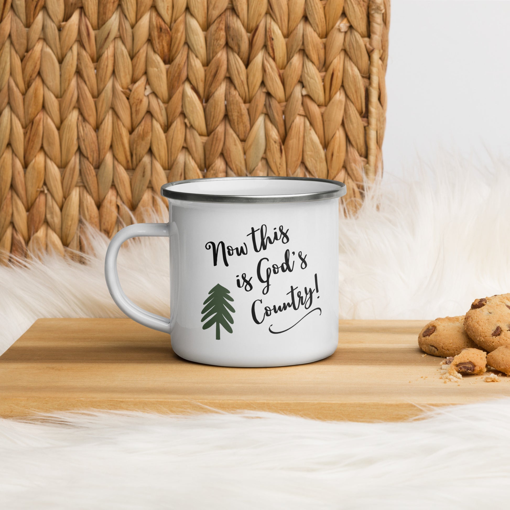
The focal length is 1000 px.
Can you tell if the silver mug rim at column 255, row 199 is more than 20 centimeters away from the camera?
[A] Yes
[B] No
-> [A]
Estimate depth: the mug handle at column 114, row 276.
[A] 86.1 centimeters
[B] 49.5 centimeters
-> [B]
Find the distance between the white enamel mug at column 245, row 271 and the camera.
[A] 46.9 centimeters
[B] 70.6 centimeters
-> [A]
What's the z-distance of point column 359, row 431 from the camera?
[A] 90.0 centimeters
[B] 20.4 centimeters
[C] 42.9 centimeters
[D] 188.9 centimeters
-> [C]
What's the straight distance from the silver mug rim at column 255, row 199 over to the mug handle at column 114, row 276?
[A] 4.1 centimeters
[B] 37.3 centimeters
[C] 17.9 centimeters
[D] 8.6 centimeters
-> [D]
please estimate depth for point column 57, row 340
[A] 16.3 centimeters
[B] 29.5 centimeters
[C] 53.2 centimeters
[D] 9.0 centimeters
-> [C]
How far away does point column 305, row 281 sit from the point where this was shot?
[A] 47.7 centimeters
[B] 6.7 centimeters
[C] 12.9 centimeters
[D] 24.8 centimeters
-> [A]
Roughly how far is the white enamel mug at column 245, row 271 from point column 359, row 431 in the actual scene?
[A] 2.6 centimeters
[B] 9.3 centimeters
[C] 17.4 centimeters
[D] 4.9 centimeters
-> [B]
